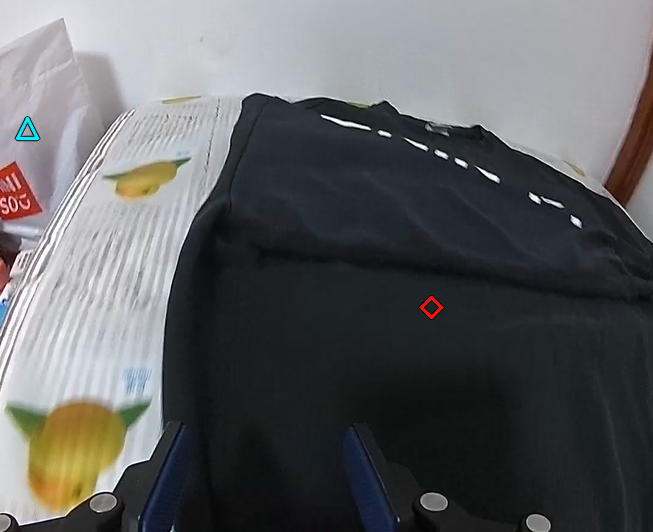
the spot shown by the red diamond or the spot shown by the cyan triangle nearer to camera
the spot shown by the red diamond
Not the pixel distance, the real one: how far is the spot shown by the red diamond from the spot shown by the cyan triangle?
495 millimetres
